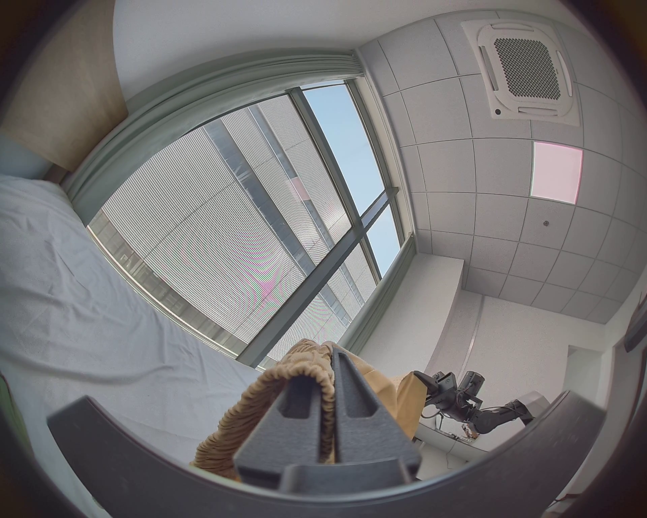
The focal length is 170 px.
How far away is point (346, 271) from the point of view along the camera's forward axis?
179.5 cm

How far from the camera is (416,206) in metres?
2.216

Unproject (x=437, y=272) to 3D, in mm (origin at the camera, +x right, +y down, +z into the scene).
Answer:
(1694, 197, 2318)

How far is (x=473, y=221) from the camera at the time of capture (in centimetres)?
174.5

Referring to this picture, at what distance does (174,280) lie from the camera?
81.5 centimetres

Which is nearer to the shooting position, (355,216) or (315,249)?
(315,249)

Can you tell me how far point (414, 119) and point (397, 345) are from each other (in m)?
2.542

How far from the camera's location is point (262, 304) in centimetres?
126.2

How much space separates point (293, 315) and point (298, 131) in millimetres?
1504

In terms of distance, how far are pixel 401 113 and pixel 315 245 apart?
1.721m

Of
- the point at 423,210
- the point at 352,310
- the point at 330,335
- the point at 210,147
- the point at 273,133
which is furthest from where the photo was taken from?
the point at 423,210

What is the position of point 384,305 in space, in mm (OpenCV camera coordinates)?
(792, 598, 2164)

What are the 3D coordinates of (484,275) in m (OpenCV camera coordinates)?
(2.468, 0.255, 2.078)

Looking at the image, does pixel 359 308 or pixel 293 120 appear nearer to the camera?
pixel 293 120

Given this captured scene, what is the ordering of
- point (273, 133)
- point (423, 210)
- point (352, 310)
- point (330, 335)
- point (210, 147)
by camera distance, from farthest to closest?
point (423, 210) → point (352, 310) → point (330, 335) → point (273, 133) → point (210, 147)

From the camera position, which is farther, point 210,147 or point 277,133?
point 277,133

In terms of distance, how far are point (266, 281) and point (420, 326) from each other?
6.021ft

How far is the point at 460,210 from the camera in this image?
1797 millimetres

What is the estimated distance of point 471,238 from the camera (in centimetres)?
191.1

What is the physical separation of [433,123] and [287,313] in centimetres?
231.2

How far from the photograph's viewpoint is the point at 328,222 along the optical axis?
1.615m

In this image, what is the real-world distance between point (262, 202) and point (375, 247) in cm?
150.6

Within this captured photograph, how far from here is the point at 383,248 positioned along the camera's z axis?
7.614 ft
